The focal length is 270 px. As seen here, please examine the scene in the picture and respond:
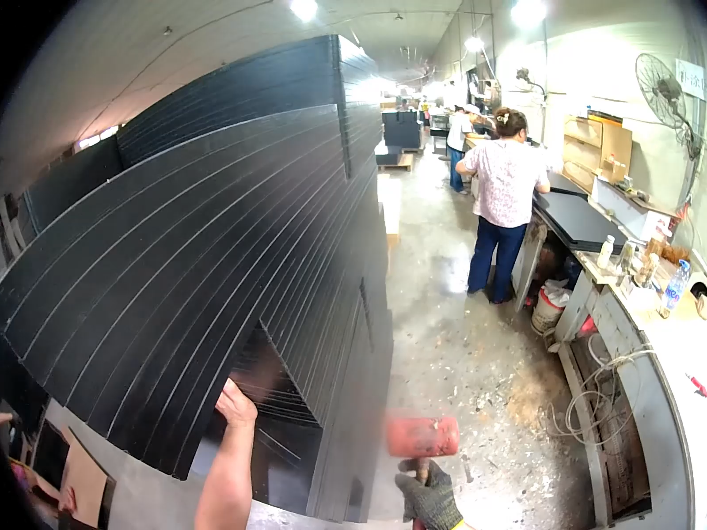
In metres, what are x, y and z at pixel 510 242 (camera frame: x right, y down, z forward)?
(1.039, -0.164, 1.593)

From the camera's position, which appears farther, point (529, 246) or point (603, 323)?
point (529, 246)

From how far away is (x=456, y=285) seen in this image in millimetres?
2068

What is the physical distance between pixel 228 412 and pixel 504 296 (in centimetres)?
196.5

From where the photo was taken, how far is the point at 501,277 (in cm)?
177.0

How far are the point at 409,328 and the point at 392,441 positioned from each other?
1.555 m

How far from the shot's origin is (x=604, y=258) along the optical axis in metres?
0.829

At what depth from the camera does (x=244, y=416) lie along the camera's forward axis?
14.01 inches

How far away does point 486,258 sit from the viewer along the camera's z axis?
1.795 meters

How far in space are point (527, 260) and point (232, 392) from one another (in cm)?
188.4

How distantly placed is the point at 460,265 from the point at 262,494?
2.280 meters

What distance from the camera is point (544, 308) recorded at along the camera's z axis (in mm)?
1481

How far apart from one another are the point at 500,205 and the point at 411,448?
1.518 meters

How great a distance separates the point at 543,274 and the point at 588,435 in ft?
4.199

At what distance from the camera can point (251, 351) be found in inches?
15.57

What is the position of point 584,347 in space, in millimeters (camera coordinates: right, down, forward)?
(1410, 495, 1159)

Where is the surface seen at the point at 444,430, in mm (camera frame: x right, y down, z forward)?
(123, 232, 314)

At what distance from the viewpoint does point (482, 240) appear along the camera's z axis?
1.712 metres

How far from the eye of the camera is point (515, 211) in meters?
1.415
